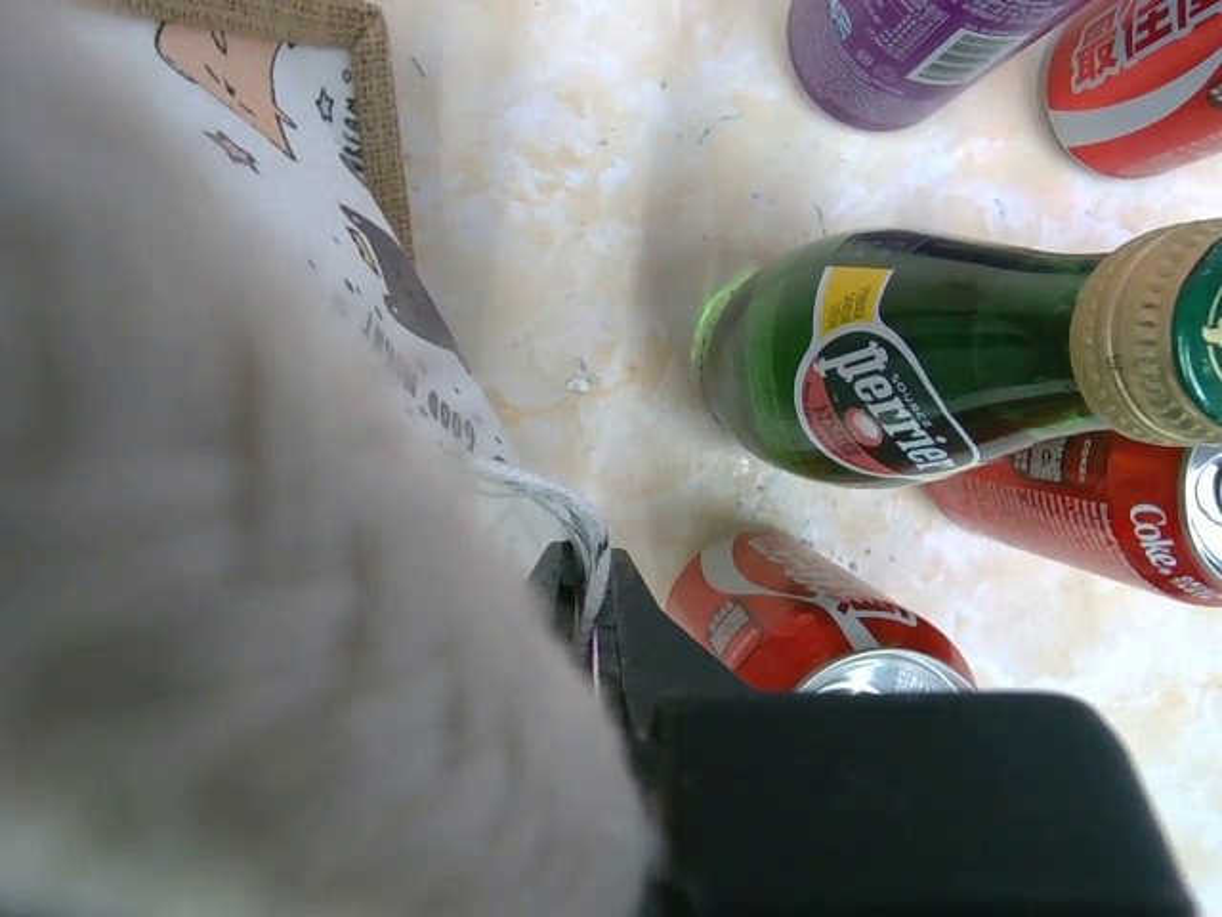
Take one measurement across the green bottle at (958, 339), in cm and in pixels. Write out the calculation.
True span ≈ 4.4 cm
Endpoints: (955, 240), (963, 469)
Apparent span = √((963 − 955)² + (469 − 240)²) = 229 px
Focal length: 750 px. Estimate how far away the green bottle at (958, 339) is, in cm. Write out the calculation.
Depth = focal length × true span ÷ apparent span = 750 × 4.4 ÷ 229 = 14.4 cm
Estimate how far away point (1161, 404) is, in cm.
8.9
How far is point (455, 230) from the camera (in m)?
0.256
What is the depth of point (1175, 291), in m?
0.085
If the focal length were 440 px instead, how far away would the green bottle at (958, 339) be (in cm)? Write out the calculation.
Depth = focal length × true span ÷ apparent span = 440 × 4.4 ÷ 229 = 8.5 cm
